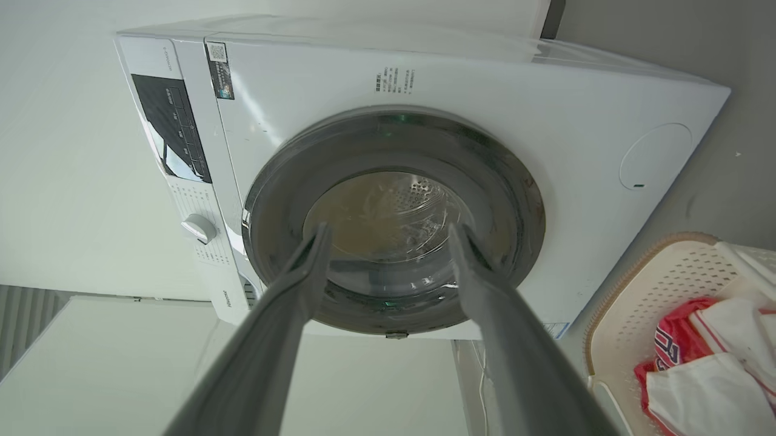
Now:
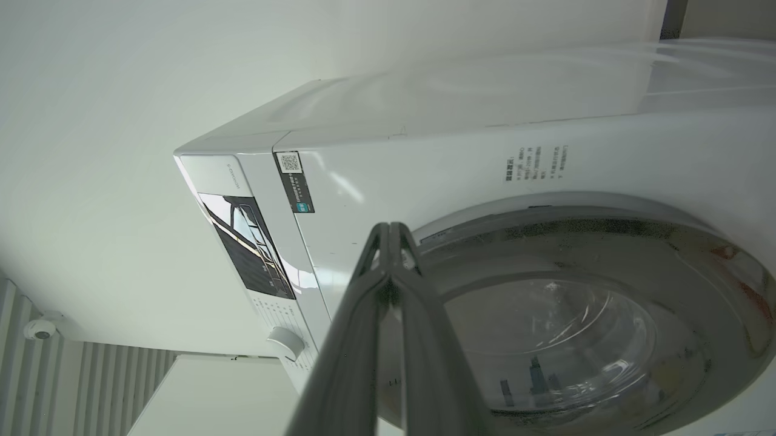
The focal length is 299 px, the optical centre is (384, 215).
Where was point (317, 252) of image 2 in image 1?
[234, 137]
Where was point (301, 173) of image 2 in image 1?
[225, 63]
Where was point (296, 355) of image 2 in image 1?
[208, 239]
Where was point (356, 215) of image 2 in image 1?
[267, 107]
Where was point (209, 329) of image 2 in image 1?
[111, 267]
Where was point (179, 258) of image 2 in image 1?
[81, 185]
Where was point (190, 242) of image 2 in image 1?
[96, 168]
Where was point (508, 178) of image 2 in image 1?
[377, 89]
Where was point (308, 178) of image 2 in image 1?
[231, 68]
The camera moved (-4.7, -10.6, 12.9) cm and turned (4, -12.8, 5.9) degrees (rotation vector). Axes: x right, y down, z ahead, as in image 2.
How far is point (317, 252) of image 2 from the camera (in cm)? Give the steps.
Same point in image 1: (234, 137)
Lens distortion: small
Corrected for the turn = (234, 137) rotated by (-4, 12.8, -5.9) degrees = (306, 175)
Shift in y = 175 - 252 = -77 px
Pixels from centre = 175 - 215 = -40 px
Depth = (focal length * move down - pixels from centre * move ahead) / shift = (299 * (-10.6) - (-40) * 12.9) / (-77) = (-3169.4 - (-516)) / (-77) = -2653.4 / (-77) = 34.5 cm
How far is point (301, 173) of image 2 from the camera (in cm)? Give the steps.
Same point in image 1: (225, 63)
Lens distortion: small
Corrected for the turn = (225, 63) rotated by (-4, 12.8, -5.9) degrees = (294, 112)
Shift in y = 112 - 173 = -61 px
Pixels from centre = 112 - 215 = -103 px
Depth = (focal length * move down - pixels from centre * move ahead) / shift = (299 * (-10.6) - (-103) * 12.9) / (-61) = (-3169.4 - (-1328.7)) / (-61) = -1840.7 / (-61) = 30.2 cm
